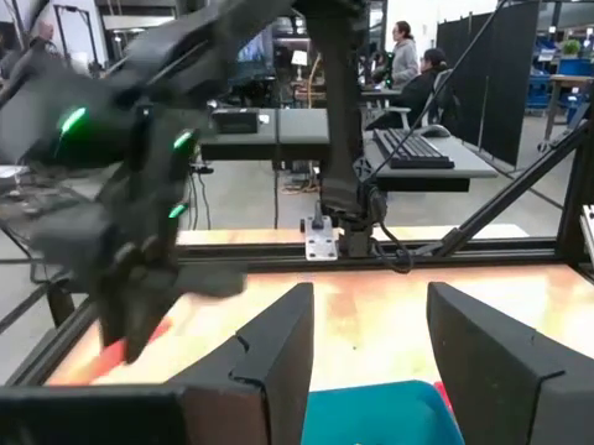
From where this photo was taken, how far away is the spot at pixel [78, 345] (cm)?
~49.1 centimetres
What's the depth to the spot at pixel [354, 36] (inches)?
~19.0 inches
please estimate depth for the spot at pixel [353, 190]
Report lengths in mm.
~603 millimetres
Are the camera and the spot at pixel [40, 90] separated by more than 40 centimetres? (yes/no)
no
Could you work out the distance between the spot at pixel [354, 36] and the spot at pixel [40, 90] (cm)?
~34.8 centimetres
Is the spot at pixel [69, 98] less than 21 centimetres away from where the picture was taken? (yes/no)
no
